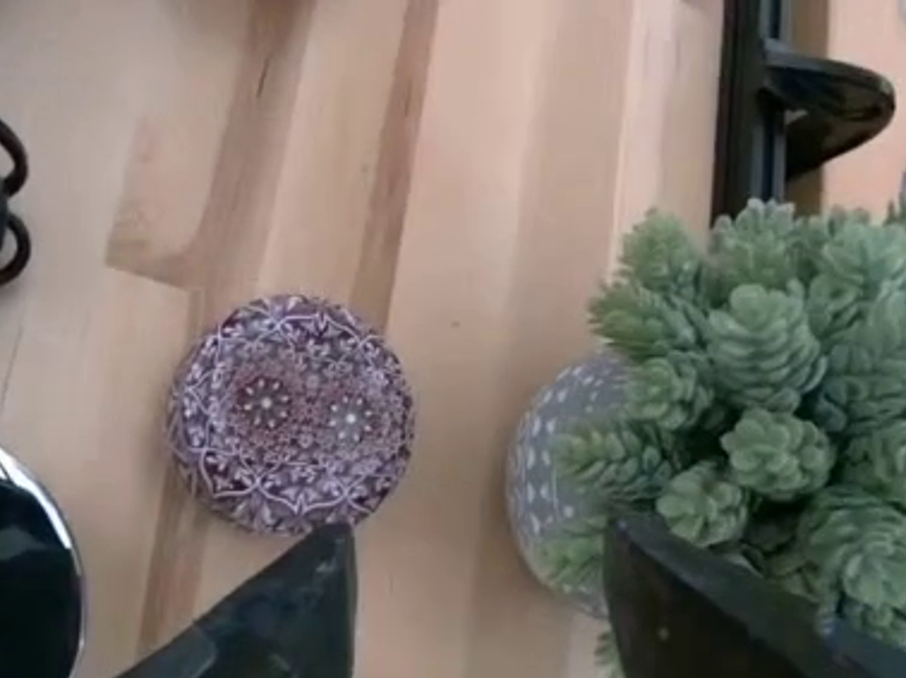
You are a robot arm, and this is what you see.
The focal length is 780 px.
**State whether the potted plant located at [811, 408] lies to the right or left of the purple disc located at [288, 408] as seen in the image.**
right

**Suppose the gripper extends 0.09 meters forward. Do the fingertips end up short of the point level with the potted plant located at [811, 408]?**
no

